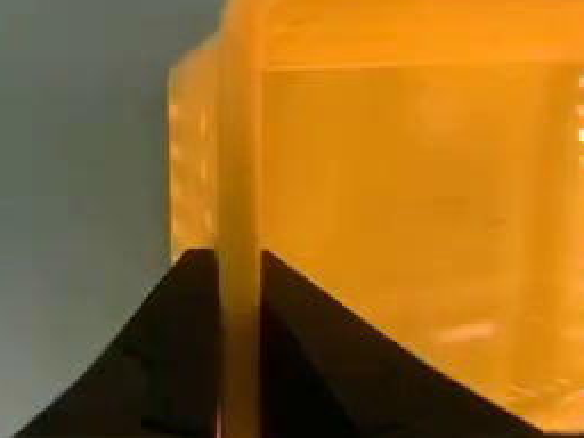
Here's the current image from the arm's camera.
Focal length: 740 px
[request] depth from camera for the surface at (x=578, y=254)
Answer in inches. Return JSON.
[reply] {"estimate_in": 7.9}
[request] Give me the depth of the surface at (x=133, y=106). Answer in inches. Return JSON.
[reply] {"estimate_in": 5.4}
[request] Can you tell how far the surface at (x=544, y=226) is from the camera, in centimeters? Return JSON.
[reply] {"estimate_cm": 19.4}
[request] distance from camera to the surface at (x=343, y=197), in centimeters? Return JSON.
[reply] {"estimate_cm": 16.2}
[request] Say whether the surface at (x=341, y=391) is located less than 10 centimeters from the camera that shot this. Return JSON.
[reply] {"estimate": true}
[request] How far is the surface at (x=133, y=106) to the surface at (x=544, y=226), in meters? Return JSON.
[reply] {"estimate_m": 0.109}
